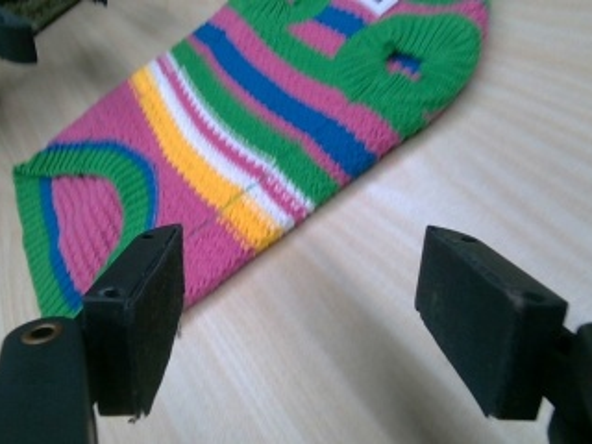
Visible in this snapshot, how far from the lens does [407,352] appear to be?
13.9 centimetres

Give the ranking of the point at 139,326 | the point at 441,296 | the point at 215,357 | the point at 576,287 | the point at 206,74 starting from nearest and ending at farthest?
the point at 139,326, the point at 441,296, the point at 576,287, the point at 215,357, the point at 206,74

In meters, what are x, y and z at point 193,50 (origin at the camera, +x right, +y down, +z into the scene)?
(-0.063, -0.105, 0.242)

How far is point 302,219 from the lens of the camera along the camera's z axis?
17.4cm

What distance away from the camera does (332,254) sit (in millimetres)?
163

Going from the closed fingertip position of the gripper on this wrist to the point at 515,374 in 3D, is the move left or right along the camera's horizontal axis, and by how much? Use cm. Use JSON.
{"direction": "right", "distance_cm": 3.8}

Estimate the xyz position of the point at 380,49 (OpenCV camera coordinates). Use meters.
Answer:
(0.040, -0.084, 0.198)

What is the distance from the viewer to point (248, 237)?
0.547 ft

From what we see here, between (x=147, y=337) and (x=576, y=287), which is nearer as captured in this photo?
(x=147, y=337)

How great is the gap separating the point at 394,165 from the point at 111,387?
14.0cm

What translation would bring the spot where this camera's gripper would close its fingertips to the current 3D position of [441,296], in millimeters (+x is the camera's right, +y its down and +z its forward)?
(33, 8, -20)

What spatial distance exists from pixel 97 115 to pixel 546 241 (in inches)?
9.39

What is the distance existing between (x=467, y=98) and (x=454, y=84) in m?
0.012

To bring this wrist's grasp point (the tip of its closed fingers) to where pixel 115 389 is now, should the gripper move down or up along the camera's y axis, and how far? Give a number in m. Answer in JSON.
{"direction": "down", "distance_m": 0.020}

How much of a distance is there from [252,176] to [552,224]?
0.116 meters

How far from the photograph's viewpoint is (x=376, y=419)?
0.434 feet

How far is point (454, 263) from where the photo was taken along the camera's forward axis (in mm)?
87

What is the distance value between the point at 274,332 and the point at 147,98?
16.1 cm

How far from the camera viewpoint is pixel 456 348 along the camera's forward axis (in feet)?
0.286

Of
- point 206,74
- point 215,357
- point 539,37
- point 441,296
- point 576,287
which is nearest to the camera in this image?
point 441,296

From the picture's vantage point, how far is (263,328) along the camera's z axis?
0.157 meters

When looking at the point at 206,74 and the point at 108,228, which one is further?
the point at 206,74

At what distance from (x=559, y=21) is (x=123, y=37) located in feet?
0.892

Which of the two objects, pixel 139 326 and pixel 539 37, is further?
pixel 539 37

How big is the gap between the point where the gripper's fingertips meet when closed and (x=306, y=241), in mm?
57

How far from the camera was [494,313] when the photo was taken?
74 mm

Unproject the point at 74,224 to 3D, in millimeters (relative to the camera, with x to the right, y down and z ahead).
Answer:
(-117, 1, 202)
